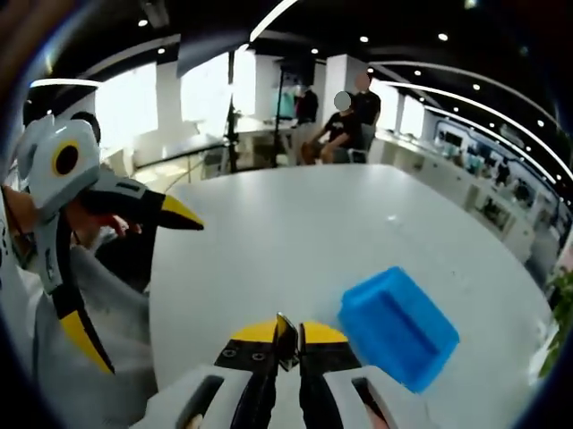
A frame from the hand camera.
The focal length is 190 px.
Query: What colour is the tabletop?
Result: The tabletop is white.
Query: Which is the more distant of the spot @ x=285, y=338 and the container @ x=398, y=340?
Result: the container
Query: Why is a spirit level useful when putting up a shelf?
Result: Its bubble shows whether the shelf is sitting level.
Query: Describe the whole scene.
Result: A wide-angle view looks across a white table in a large indoor room with a dark ceiling and bright strip lights. A blue tray sits on the table near a gripper with yellow tips, and a second similar gripper is at the left. In the background, one person is seated and another stands nearby, with bright windows and more work areas beyond.
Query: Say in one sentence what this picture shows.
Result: A gripper with yellow-tipped fingers is held over a white table with a blue tray on it, while another gripper is visible on the left.
